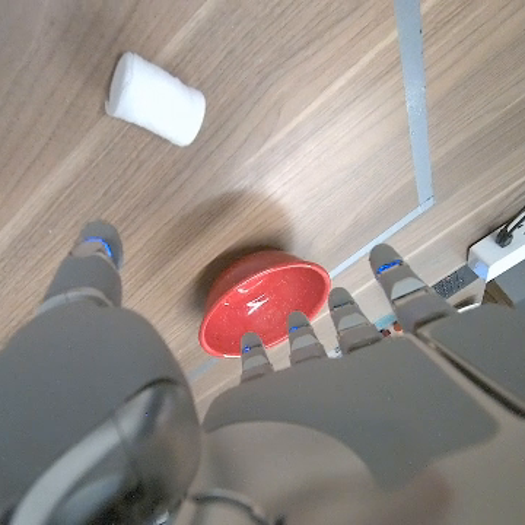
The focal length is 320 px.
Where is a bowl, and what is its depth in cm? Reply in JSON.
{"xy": [261, 298], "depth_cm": 43.3}
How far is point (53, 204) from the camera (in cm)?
24.7
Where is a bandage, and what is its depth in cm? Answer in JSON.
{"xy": [156, 99], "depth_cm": 19.1}
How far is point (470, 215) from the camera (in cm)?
48.4
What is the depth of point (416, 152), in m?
0.345
